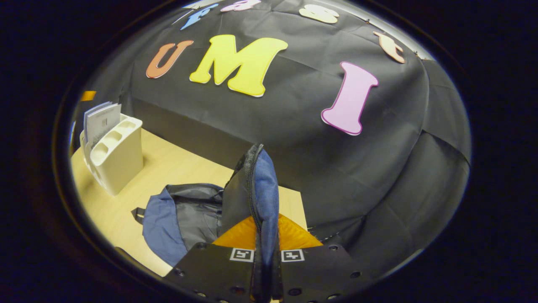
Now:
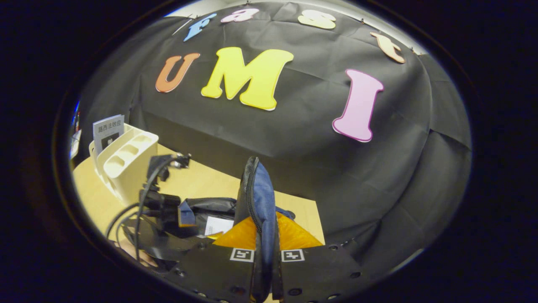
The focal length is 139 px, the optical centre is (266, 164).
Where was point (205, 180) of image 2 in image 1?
[188, 167]
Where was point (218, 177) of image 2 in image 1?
[201, 164]
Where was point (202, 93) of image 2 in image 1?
[191, 78]
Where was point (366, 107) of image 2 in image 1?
[358, 100]
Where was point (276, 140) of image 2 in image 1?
[262, 127]
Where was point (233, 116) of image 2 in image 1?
[219, 101]
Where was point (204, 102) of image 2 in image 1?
[192, 87]
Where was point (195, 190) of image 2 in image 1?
[178, 177]
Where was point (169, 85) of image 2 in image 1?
[159, 71]
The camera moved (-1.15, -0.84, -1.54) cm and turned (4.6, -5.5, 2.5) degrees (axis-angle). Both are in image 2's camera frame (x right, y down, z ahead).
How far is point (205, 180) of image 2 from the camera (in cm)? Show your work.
Match in image 1: (188, 167)
Lens distortion: too large to triangulate
Depth by eye ≈ 54.9 cm
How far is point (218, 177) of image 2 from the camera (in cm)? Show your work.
Match in image 1: (201, 164)
Lens distortion: too large to triangulate
Depth by eye ≈ 59.8 cm
